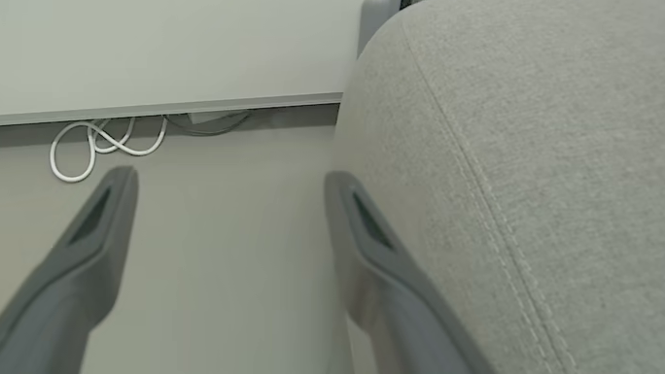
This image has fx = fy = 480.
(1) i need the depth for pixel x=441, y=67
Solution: It's roughly 32.6 centimetres from the lens.
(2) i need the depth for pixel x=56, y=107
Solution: It's roughly 68.8 centimetres from the lens.
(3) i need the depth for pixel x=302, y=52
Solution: It's roughly 70.8 centimetres from the lens.
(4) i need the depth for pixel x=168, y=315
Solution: It's roughly 54.6 centimetres from the lens.
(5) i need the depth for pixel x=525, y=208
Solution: It's roughly 23.1 centimetres from the lens.
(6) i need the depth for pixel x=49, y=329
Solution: It's roughly 6.3 centimetres from the lens.
